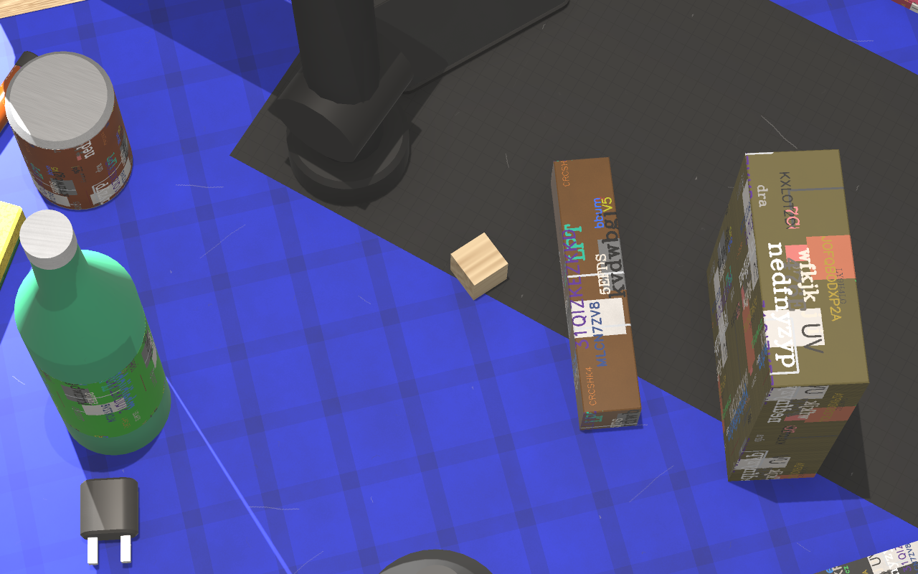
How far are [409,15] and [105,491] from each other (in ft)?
1.385

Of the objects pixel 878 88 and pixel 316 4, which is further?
pixel 878 88

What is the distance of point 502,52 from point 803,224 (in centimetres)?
34.9

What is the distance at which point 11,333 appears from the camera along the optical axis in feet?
4.994

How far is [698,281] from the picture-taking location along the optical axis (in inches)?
60.81

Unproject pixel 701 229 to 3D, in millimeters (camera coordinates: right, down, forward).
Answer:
(174, -41, 1559)

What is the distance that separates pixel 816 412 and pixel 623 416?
168mm

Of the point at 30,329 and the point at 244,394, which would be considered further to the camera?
the point at 244,394

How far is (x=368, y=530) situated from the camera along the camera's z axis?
1474mm

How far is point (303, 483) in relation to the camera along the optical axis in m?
1.486

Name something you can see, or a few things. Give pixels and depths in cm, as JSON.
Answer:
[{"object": "plug", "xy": [109, 514], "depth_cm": 145.4}, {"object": "block", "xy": [478, 266], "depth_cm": 151.5}]

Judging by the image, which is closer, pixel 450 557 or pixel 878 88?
pixel 450 557

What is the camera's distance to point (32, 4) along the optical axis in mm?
2637

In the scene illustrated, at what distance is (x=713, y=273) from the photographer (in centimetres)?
151.2

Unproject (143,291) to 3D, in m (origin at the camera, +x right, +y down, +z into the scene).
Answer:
(-0.224, 0.003, 1.535)

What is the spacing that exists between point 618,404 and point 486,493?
11.0cm

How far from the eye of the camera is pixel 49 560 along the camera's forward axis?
1.463 meters

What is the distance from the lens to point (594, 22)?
1620 millimetres
